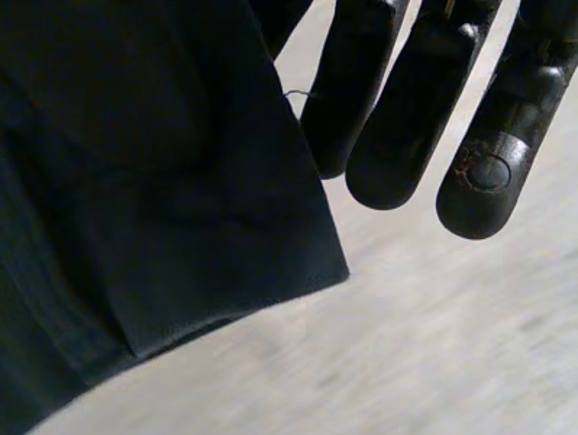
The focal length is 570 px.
what depth is the point at [575, 371] at
A rough figure will do.
Answer: Somewhere near 65 cm.
Next, the distance between the point at [231, 434] and the point at [575, 371]. A rough figure will do.
Answer: It comes to 41 cm.
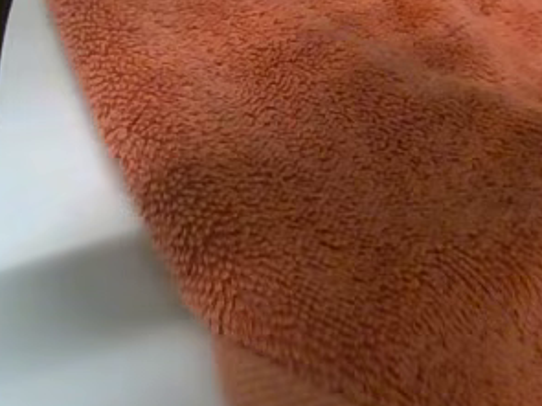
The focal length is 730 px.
what depth is the point at [8, 349] at
A rough figure will do.
Answer: Somewhere near 14 cm.
Next, the distance between the point at [118, 237] and the point at [8, 349]. A rough figure will do.
Answer: It comes to 3 cm.
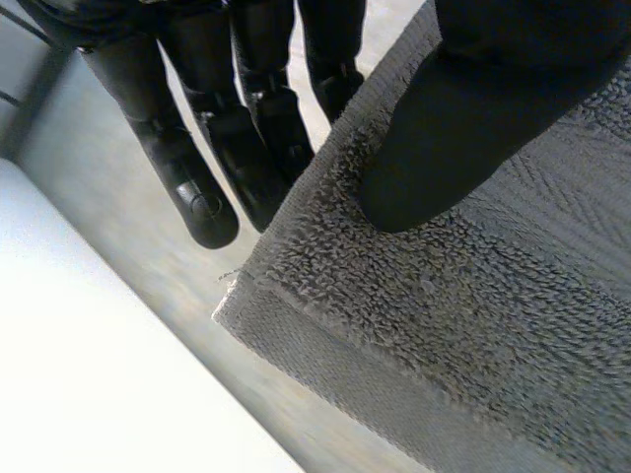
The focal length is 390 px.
what depth is the point at [309, 409] at
A rough figure will do.
Answer: Somewhere near 56 cm.
Next, the distance between the point at [285, 427] and the point at [309, 409]. A rough figure will do.
Answer: It comes to 5 cm.
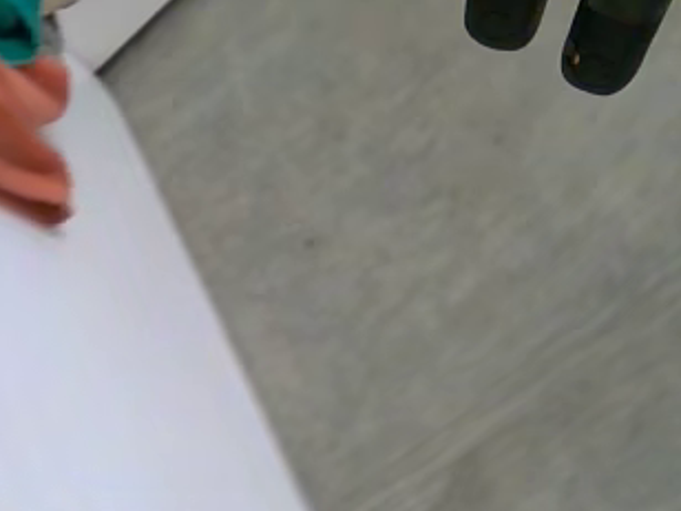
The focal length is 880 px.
what depth is the point at [219, 71] at
A rough figure will do.
Answer: Somewhere near 85 cm.
Next, the distance between the point at [301, 127] and the point at [250, 122]. A rough figure will do.
Answer: It comes to 6 cm.
